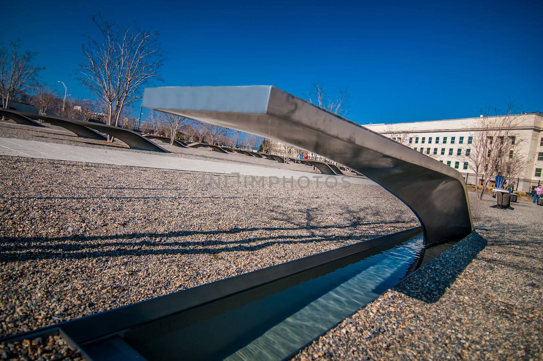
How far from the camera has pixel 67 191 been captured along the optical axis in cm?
508

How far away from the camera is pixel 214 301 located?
2539 millimetres

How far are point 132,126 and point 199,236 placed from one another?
7015 centimetres

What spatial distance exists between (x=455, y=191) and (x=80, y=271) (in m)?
5.37

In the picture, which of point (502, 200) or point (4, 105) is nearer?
point (502, 200)

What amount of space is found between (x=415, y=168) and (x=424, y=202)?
1.66m

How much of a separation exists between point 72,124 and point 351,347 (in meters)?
20.4

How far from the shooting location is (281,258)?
12.0ft

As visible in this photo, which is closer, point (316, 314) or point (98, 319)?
point (98, 319)

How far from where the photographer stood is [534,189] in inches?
1524

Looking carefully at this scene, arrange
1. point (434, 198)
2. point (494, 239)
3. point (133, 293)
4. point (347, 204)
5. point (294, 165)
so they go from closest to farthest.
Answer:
1. point (133, 293)
2. point (434, 198)
3. point (494, 239)
4. point (347, 204)
5. point (294, 165)

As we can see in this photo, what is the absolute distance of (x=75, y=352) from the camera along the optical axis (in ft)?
5.28

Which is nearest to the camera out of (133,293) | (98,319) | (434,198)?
(98,319)

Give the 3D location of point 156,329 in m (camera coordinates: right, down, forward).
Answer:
(-0.88, 1.14, 2.07)

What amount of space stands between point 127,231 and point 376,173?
3404 millimetres

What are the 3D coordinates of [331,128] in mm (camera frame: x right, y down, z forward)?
(389, -337, 1765)

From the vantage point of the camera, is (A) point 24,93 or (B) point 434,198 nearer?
(B) point 434,198

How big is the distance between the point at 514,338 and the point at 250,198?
5576 mm

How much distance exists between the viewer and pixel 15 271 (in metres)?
2.48

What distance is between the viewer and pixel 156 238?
374 cm

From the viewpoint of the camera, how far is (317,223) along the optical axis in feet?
18.6

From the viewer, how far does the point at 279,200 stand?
294 inches

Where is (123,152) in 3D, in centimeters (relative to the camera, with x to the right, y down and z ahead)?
(-706, -131, 1288)
